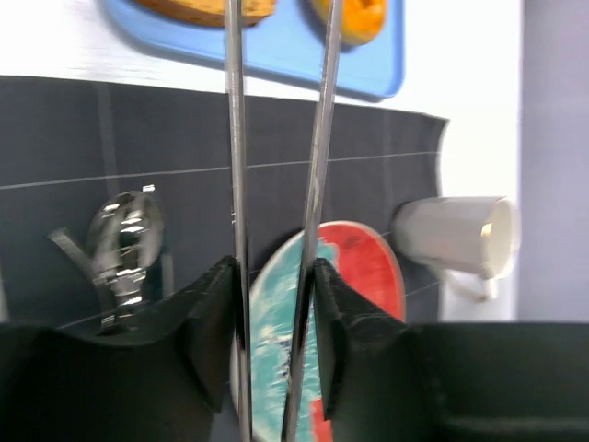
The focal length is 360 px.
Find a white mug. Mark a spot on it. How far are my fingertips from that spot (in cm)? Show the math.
Where the fingertips would meet: pixel (274, 265), depth ≈ 14.9 cm
White mug: pixel (463, 234), depth ≈ 35.1 cm
Forward = object depth - fingertip depth = 35.1 - 14.9 = 20.2 cm
Right of the fingertips ≈ 17.7 cm
Down from the fingertips ≈ -0.7 cm
Total distance = sqrt(forward^2 + right^2 + down^2) = sqrt(20.2^2 + 17.7^2 + (-0.7)^2) = 26.9 cm
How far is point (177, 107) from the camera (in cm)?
25.4
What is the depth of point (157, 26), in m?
0.241
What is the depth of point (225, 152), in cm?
28.2
